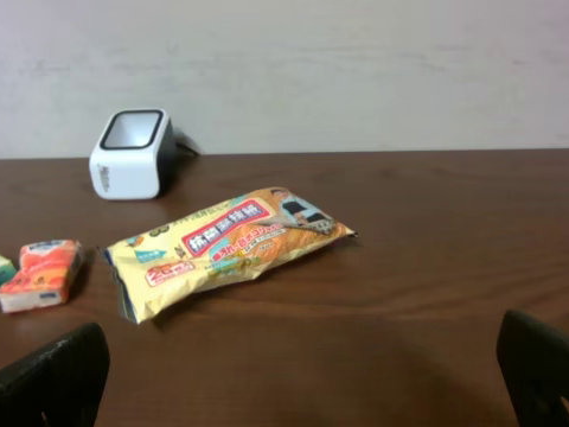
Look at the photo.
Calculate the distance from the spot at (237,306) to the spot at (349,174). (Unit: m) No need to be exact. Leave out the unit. 0.27
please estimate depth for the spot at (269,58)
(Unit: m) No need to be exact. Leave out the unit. 0.54
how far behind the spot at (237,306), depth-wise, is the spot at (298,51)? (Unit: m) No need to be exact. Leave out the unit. 0.20
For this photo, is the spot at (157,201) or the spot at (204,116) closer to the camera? spot at (157,201)
